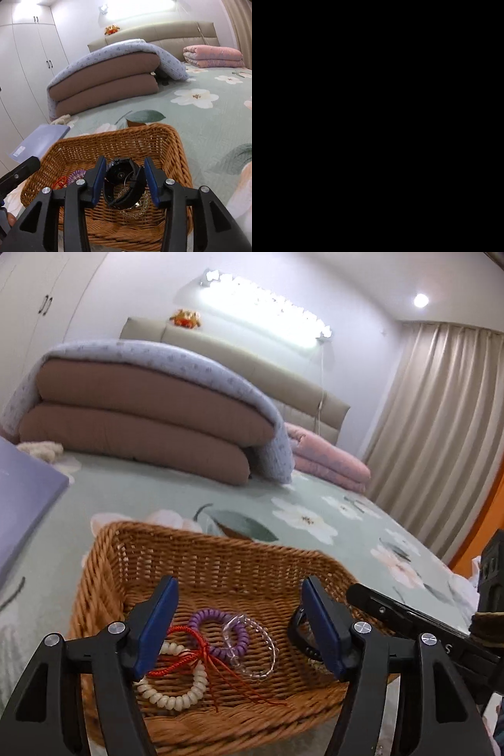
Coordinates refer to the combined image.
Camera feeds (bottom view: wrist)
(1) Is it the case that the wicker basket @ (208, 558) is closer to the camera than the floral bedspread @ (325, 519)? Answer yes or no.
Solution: yes
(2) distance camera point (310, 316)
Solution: 149.8 centimetres
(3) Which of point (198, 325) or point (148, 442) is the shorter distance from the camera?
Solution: point (148, 442)
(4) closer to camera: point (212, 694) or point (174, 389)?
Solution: point (212, 694)
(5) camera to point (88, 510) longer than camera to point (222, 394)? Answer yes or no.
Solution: no
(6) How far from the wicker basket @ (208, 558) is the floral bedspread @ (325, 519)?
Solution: 51.2 centimetres
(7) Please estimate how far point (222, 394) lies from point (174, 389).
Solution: 12.5 centimetres
